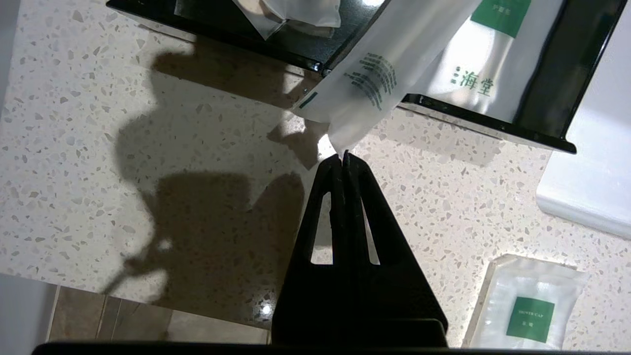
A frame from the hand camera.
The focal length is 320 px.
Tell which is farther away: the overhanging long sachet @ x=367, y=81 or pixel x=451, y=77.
pixel x=451, y=77
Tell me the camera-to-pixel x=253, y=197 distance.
7.6 in
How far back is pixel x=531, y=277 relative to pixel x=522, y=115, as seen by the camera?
1.3 in
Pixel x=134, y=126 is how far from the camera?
7.0 in
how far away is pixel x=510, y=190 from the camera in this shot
8.3 in
